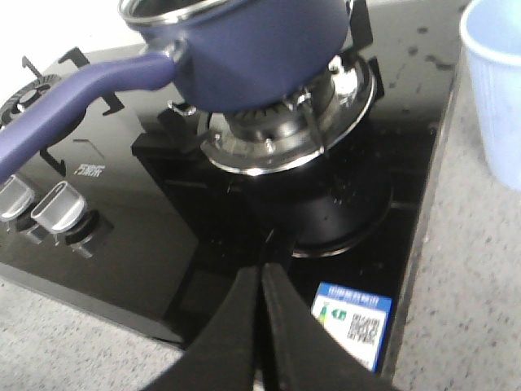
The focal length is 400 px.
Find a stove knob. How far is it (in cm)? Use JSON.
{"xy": [62, 208], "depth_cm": 38.4}
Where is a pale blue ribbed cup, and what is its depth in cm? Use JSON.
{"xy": [491, 22], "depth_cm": 22.1}
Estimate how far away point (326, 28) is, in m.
0.27
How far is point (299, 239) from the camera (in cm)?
28.2
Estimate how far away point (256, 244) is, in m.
0.29
